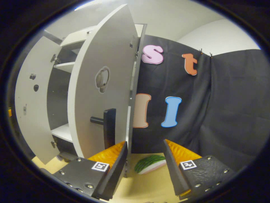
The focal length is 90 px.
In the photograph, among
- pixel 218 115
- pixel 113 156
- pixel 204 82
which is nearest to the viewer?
pixel 113 156

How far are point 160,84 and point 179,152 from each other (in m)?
0.653

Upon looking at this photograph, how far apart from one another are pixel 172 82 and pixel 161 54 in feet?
0.988

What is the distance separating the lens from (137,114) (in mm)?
690

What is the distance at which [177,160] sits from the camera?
0.227 ft

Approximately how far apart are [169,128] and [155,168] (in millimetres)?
422

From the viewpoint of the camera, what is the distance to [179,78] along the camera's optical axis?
68.9 cm

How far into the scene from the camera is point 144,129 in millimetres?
707

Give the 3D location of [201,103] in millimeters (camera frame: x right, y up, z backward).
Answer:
(637, -19, -700)

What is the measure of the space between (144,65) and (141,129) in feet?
1.924

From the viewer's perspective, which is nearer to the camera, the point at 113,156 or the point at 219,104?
the point at 113,156

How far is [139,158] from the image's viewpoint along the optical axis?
656 millimetres

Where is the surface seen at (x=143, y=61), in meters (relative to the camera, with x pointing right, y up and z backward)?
(0.060, 0.361, -0.660)

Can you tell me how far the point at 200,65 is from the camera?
2.286 ft

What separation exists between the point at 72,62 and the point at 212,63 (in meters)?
1.311

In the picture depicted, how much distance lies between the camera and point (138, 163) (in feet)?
1.759

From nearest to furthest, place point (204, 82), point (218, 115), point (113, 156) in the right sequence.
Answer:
1. point (113, 156)
2. point (218, 115)
3. point (204, 82)

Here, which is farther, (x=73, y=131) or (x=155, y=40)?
(x=155, y=40)

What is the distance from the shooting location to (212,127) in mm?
610

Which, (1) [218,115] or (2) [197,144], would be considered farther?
(2) [197,144]

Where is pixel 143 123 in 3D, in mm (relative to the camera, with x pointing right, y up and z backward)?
(65, -196, -700)

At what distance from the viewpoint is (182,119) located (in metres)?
0.722

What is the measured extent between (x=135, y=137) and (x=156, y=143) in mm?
212
